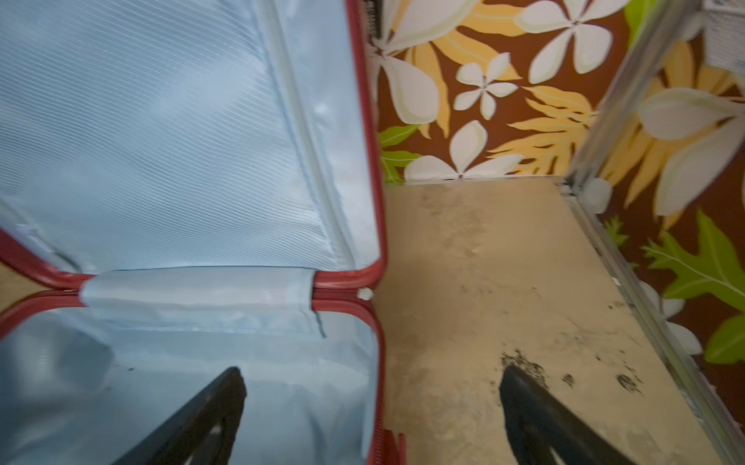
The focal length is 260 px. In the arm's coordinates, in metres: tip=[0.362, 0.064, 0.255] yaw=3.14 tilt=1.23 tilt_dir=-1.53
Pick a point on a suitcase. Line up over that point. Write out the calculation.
Suitcase: pixel (192, 202)
Spot straight below the gripper: (391, 441)
Error right in the image ≈ -0.159 m
Error up in the image ≈ 0.143 m
Image right, in the arm's axes = (cos(yaw), sin(yaw)) = (cos(3.14), sin(3.14)) = (-1.000, 0.002)
Image up, in the arm's axes = (-sin(yaw), cos(yaw)) = (-0.002, -1.000)
Move = error right × image right + error up × image up = -0.159 × (-1.000, 0.002) + 0.143 × (-0.002, -1.000) = (0.159, -0.143) m
Goal = tip + move = (0.362, 0.064) + (0.159, -0.143) = (0.521, -0.079) m
Distance to move = √(0.159² + (-0.143)²) = 0.214 m
Lined up to begin with (within 0.02 m)? 0.214 ≥ 0.02, so no
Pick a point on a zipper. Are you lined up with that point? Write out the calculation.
Zipper: pixel (270, 24)
Spot straight below the gripper: (391, 441)
Error right in the image ≈ -0.048 m
Error up in the image ≈ 0.144 m
Image right, in the arm's axes = (cos(yaw), sin(yaw)) = (cos(3.14), sin(3.14)) = (-1.000, 0.002)
Image up, in the arm's axes = (-sin(yaw), cos(yaw)) = (-0.002, -1.000)
Move = error right × image right + error up × image up = -0.048 × (-1.000, 0.002) + 0.144 × (-0.002, -1.000) = (0.048, -0.144) m
Goal = tip + move = (0.362, 0.064) + (0.048, -0.144) = (0.410, -0.080) m
Distance to move = √(0.048² + (-0.144)²) = 0.152 m
Lined up (within 0.02 m)? 0.152 ≥ 0.02, so no
